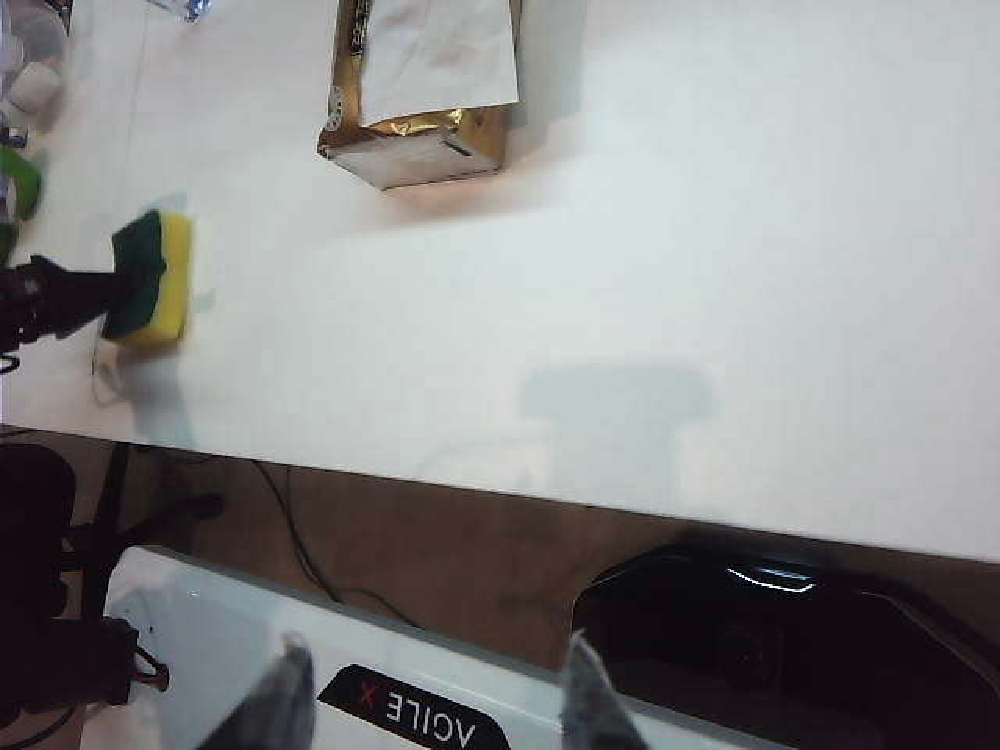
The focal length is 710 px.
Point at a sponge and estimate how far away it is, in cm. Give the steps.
Pixel: (153, 242)
Edge pixels: (141, 346), (157, 211)
Span in pixels = √((157 - 141)² + (346 - 211)²) = 136 px
True span ≈ 10.9 cm
Distance from the camera = focal length × true span / span in pixels = 710 × 10.9 / 136 = 56.9 cm
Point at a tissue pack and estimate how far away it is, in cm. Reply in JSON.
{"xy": [446, 144], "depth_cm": 37.2}
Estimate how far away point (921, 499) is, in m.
0.26
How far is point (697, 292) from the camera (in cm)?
31.9
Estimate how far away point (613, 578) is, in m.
1.08
